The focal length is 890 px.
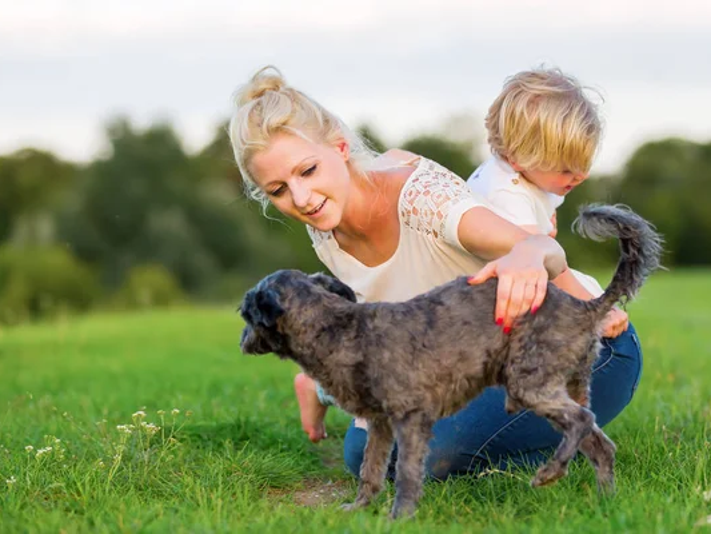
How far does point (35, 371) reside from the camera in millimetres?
10190

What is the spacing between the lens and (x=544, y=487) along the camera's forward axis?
4188mm

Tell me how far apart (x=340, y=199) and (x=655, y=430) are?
2.33 meters

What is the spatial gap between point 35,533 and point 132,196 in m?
41.2

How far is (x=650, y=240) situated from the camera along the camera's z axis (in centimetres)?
407

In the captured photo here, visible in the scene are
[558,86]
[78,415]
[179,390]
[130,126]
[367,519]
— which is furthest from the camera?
[130,126]

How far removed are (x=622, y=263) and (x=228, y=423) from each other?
278 cm

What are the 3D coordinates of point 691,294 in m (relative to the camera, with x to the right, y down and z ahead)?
(11.88, 0.97, 31.19)

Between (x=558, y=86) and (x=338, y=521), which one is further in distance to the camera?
(x=558, y=86)

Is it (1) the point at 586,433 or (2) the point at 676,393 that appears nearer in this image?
(1) the point at 586,433

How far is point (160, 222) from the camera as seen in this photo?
42009 millimetres

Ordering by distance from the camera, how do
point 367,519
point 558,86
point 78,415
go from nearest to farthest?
point 367,519 < point 558,86 < point 78,415

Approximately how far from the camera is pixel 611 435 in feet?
17.5

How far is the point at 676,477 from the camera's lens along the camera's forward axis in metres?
4.30

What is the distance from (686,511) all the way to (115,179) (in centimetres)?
4280

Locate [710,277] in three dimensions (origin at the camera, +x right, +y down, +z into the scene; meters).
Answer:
(16.68, 0.47, 41.47)

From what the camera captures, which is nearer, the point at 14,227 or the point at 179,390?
the point at 179,390

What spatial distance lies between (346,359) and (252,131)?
4.37 feet

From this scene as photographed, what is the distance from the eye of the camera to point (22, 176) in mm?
54139

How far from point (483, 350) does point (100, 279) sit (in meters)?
37.9

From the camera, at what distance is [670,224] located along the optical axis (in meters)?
56.1

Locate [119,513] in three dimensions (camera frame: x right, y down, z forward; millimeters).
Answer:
(-1040, 1084, 3931)

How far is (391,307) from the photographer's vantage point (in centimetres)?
410
